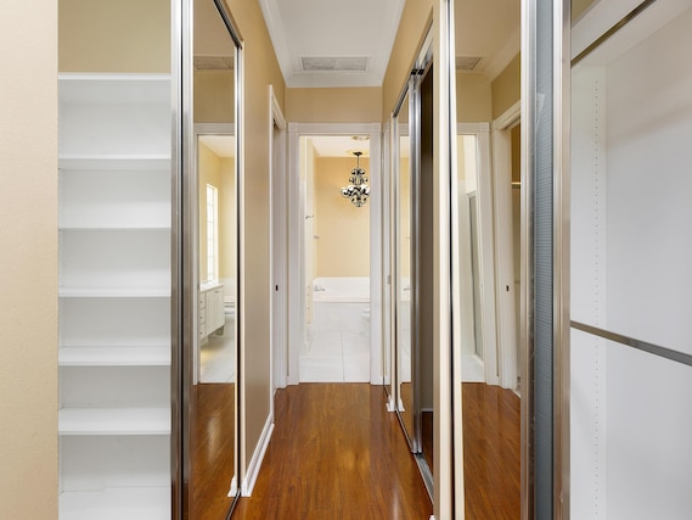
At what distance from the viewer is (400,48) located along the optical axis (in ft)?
9.74

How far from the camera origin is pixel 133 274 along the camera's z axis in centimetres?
106

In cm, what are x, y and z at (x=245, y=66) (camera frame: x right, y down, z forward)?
(-54, -104, 231)

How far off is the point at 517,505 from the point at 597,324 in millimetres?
624

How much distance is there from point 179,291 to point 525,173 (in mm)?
1041

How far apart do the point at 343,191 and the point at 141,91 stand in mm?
6789

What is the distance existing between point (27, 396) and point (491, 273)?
1.23 meters

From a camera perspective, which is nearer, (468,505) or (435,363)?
(468,505)

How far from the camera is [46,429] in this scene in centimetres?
71

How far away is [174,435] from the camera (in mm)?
1287

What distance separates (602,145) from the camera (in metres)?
0.80

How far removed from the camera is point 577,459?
0.89 m

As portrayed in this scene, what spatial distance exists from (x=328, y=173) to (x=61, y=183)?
24.7 ft

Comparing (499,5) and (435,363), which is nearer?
(499,5)

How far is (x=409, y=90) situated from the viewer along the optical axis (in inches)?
108

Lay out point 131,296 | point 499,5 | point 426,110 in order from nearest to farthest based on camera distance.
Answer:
point 131,296
point 499,5
point 426,110

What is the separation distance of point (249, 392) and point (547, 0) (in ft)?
7.13

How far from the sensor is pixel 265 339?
291 centimetres

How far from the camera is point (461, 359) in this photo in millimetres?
1708

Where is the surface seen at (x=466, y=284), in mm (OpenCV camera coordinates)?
(468, 94, 1657)

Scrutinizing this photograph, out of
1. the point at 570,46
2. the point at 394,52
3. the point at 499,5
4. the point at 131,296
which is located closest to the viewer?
the point at 570,46

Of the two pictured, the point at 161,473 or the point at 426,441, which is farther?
the point at 426,441

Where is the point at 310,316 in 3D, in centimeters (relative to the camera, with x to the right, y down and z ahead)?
(-48, 77, 588)
